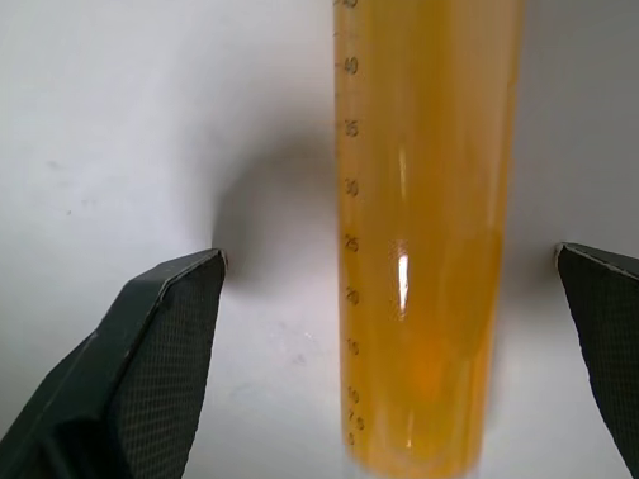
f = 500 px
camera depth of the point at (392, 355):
0.089m.
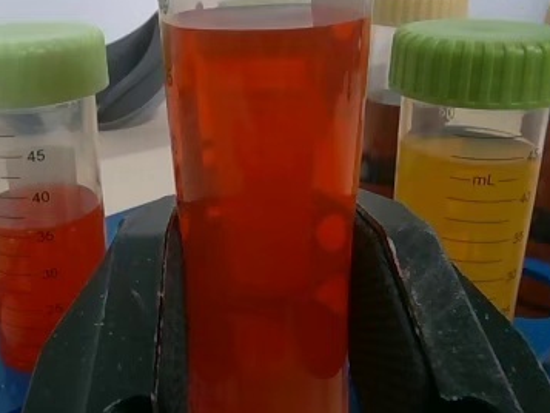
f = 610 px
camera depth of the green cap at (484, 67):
0.117m.
